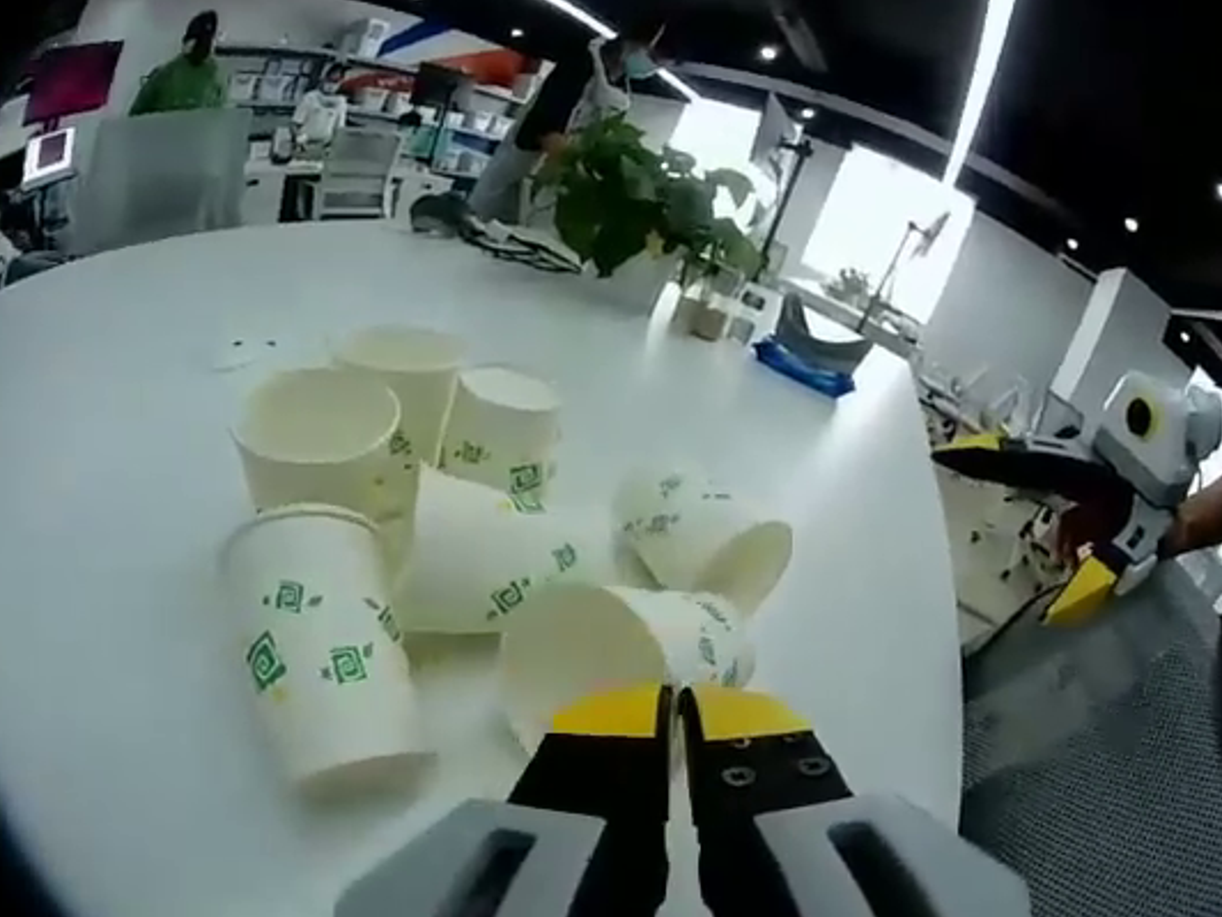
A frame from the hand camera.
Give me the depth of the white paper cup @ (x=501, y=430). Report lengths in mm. 206 millimetres
